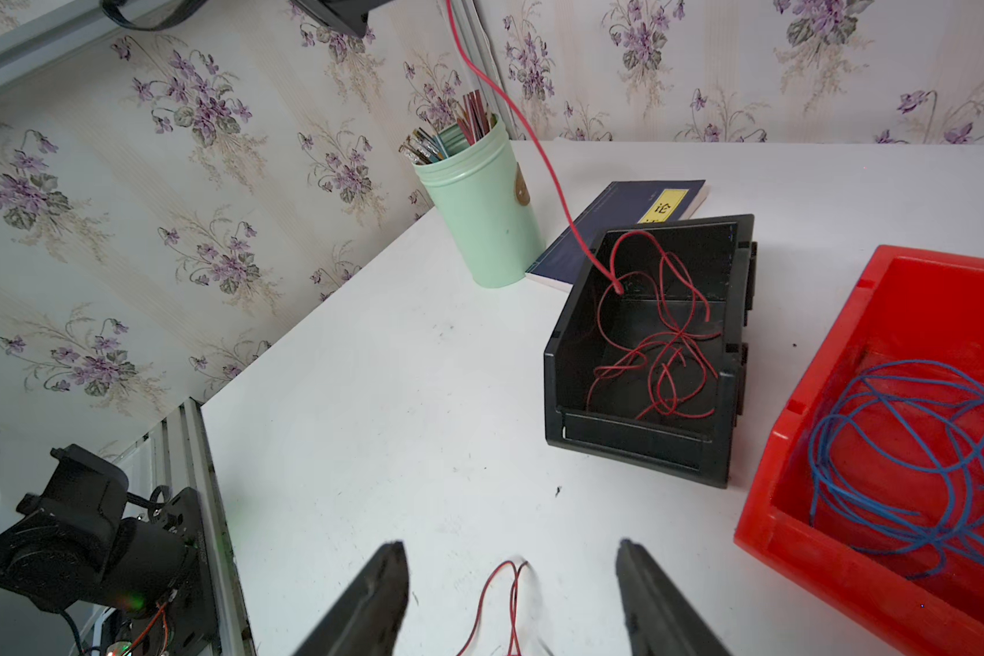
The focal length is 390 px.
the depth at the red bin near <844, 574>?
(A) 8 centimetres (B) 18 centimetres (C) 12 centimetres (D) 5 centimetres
(B) 18 centimetres
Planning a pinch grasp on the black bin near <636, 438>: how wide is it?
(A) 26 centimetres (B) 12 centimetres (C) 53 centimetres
(B) 12 centimetres
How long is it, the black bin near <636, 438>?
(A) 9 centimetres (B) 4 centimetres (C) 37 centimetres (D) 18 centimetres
(D) 18 centimetres
